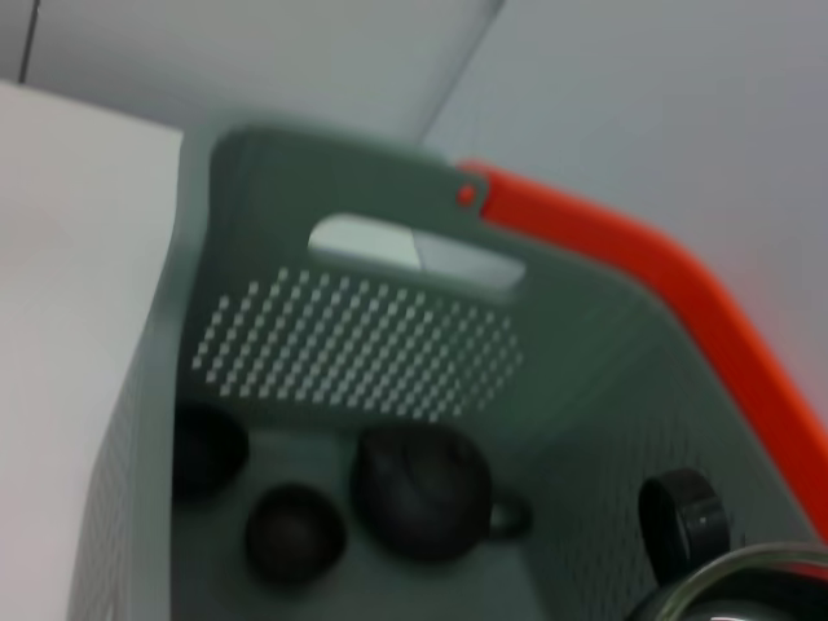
- object width the dark round teapot at (423, 494): 82 mm.
